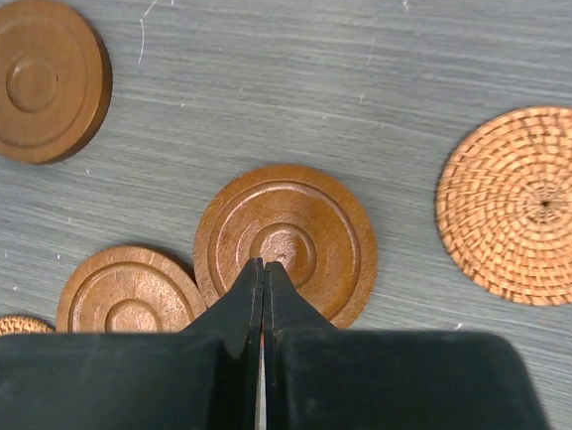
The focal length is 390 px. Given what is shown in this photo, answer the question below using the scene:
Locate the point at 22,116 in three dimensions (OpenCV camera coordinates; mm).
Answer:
(-180, -67, 256)

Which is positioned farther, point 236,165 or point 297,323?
point 236,165

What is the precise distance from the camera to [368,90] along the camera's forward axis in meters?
0.231

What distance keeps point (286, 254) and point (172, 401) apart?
0.200 m

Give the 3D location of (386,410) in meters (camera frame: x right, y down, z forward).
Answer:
(0.008, 0.016, 0.031)

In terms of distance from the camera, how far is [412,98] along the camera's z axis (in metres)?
0.228

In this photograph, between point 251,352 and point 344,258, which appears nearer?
point 251,352

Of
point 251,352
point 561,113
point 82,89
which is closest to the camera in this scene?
point 251,352

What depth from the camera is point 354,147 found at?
0.764 feet

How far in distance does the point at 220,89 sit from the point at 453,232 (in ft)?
0.535

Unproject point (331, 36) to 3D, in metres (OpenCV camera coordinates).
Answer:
(0.027, -0.106, 0.234)

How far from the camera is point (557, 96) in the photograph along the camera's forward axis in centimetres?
21.7

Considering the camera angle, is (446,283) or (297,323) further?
(446,283)

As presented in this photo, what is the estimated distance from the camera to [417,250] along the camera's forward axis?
0.228 meters

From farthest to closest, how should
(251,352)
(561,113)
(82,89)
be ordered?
(82,89), (561,113), (251,352)

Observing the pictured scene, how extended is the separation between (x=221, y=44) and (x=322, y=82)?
0.069 metres

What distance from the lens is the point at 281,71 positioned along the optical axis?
238 mm

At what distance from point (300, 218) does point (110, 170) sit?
0.133 metres

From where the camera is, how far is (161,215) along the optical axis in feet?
0.823

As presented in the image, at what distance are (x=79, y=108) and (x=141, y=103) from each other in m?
0.040

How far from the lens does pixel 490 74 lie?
0.222m

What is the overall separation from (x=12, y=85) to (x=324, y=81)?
0.212m

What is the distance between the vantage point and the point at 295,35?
0.777 feet
